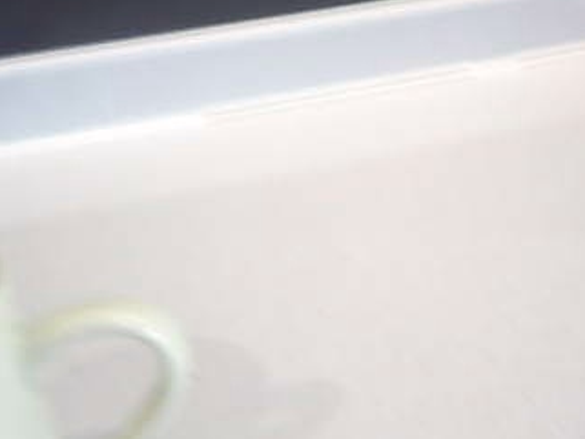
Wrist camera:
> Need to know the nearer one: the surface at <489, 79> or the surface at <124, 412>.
The surface at <124, 412>
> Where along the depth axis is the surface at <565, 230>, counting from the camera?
0.376 m
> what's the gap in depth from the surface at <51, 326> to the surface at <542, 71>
0.372 m
